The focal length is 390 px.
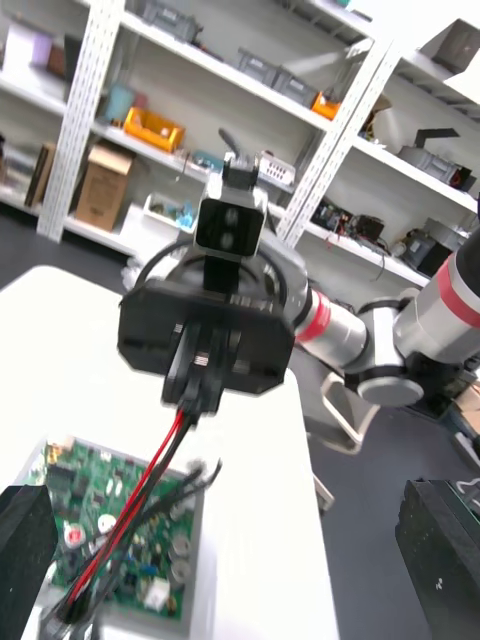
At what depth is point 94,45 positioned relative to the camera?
6.734 feet

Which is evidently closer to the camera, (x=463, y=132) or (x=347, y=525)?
(x=347, y=525)

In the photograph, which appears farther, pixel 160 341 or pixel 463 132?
pixel 463 132

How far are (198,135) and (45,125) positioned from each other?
98.9cm

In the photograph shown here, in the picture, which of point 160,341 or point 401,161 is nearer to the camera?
point 160,341

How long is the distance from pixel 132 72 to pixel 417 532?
9.547 feet

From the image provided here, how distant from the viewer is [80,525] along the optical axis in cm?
36.3

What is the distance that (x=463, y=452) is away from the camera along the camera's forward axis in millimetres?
2680

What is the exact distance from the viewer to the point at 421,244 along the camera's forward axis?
285.5 centimetres

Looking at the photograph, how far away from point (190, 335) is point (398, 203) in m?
3.025

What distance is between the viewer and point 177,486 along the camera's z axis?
1.460 feet

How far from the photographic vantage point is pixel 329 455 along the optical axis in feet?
6.993

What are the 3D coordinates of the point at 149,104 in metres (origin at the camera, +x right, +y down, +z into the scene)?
(-0.561, -1.383, 2.511)

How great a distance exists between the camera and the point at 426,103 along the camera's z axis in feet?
8.325

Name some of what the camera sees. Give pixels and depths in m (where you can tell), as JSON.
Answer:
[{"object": "board", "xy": [104, 520], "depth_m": 0.375}, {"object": "wires", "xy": [140, 499]}]

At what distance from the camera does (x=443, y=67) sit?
2.089 meters

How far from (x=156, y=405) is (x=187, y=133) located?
7.540 feet

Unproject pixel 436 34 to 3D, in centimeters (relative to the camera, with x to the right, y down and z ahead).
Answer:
(104.1, -148.2, 202.0)
